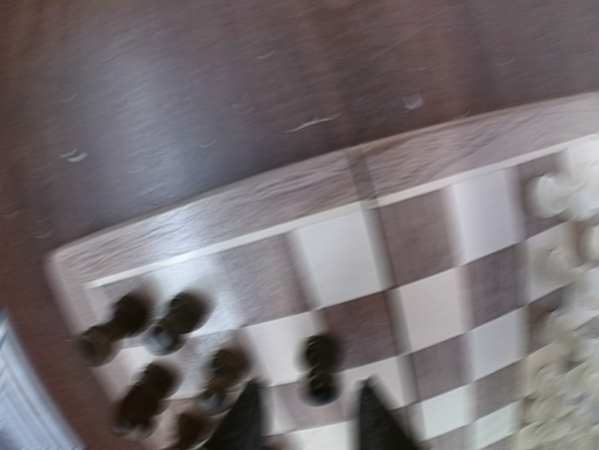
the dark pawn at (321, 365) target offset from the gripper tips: Right 0.4 centimetres / up 0.1 centimetres / forward 1.1 centimetres.
